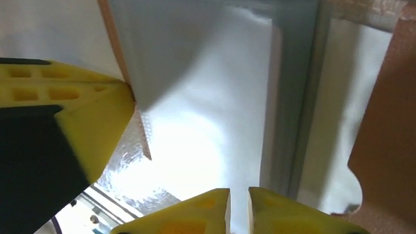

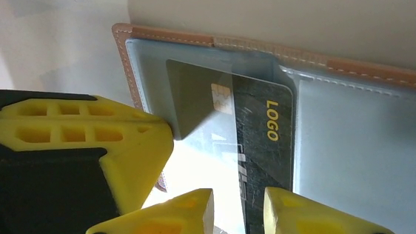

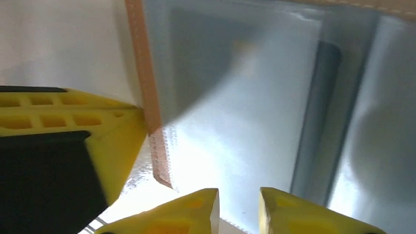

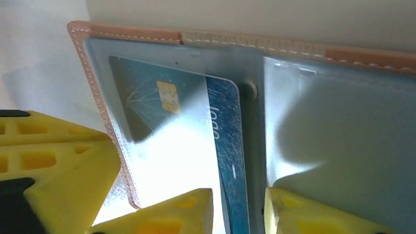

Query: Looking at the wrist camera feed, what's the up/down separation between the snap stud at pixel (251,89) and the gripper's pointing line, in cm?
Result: Up: 3.9 cm.
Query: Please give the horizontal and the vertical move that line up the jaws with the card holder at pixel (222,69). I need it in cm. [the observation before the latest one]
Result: Left: 0.6 cm and up: 3.9 cm.
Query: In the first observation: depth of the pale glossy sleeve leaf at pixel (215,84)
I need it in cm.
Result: ~8.4 cm.
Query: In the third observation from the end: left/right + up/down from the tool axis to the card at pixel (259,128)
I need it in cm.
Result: Right: 0.7 cm and up: 1.3 cm.
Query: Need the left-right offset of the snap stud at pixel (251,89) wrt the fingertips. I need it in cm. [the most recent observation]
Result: Right: 0.3 cm.
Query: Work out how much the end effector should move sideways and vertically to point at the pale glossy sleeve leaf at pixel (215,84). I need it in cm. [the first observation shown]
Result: Left: 0.7 cm and up: 3.8 cm.
